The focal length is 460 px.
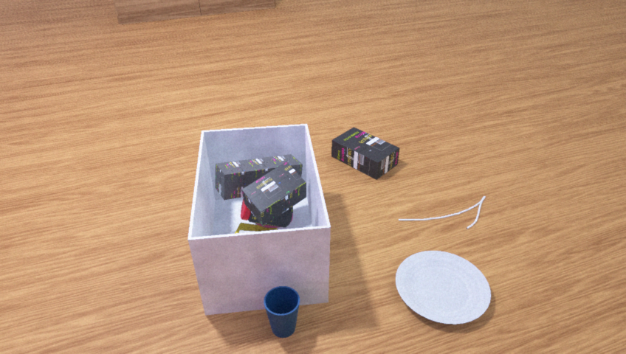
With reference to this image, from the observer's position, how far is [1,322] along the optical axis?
94.9cm

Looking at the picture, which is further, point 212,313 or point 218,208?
point 218,208

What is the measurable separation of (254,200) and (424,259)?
1.380 feet

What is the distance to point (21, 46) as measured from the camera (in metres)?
2.16

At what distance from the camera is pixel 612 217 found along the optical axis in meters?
1.20

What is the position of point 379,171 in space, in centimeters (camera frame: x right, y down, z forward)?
(18.9, -1.6, 132.3)

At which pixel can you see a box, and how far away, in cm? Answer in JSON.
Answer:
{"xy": [274, 193], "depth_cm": 96.4}

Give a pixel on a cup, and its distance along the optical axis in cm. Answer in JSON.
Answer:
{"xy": [282, 304], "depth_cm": 93.6}

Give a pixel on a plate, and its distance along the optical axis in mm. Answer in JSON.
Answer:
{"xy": [443, 287], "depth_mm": 1017}

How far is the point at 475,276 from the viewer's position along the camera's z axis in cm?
102.6

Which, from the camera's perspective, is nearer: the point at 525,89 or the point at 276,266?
the point at 276,266

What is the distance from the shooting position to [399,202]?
1.25 m

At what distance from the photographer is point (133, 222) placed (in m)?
1.19

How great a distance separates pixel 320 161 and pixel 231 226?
37.3cm

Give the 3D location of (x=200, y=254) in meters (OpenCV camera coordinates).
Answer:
(-0.209, 0.145, 0.857)

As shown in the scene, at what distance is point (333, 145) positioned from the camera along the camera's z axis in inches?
55.12

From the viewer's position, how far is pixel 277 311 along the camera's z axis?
3.089ft

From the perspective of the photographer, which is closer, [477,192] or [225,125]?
[477,192]

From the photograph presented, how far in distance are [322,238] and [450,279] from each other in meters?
0.35

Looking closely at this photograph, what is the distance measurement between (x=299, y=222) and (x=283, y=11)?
174.6cm
